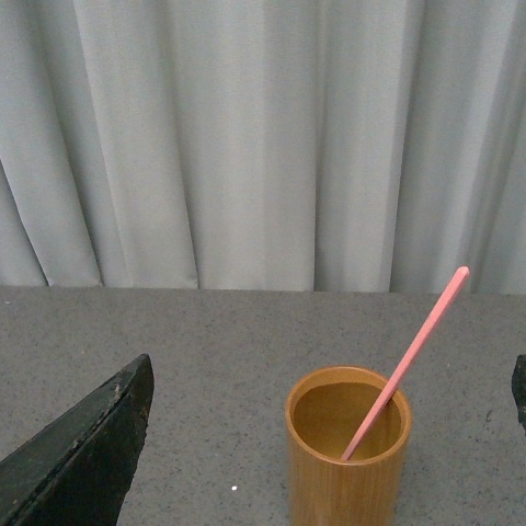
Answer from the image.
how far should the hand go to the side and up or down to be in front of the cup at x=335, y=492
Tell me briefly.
Shift 0.8 inches to the right and 7.4 inches down.
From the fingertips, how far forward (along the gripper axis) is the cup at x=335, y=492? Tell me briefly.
3.5 inches.
